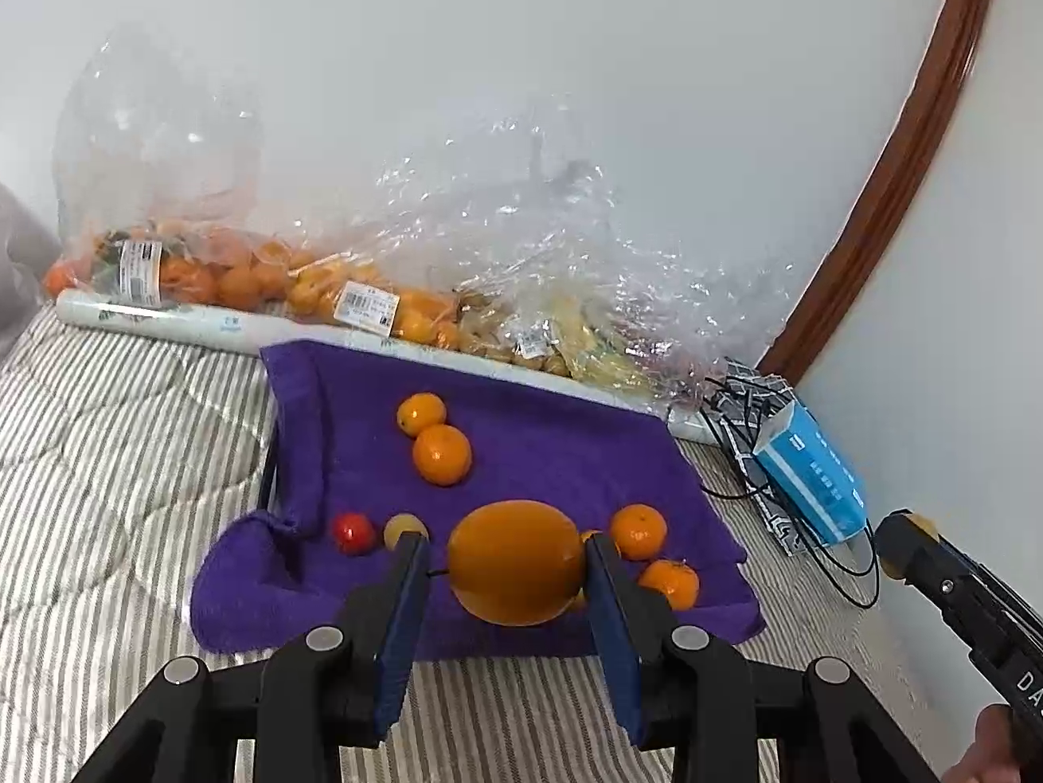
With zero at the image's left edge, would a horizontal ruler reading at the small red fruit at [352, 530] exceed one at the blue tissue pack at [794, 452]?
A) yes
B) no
B)
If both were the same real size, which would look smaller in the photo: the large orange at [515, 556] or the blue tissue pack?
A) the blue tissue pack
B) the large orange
A)
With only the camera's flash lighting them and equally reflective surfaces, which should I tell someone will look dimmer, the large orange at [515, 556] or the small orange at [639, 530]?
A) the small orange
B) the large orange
A)
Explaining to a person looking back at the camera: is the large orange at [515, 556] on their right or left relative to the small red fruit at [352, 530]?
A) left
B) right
A)
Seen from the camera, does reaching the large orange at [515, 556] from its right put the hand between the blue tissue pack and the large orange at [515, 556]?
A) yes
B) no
A)
